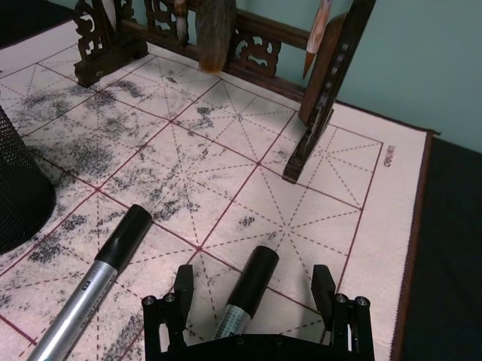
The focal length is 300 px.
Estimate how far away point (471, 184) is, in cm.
27.7
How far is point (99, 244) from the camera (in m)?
0.21
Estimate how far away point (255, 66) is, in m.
0.26
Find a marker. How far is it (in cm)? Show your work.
Pixel: (117, 250)
Edges: (80, 281), (103, 296)
Size in the image = sqrt((103 - 80)^2 + (296 - 281)^2) = 27 px
Real size ≈ 1.6 cm
Distance from the camera = focal length * real size / size in the image = 300 * 1.6 / 27 = 17.8 cm
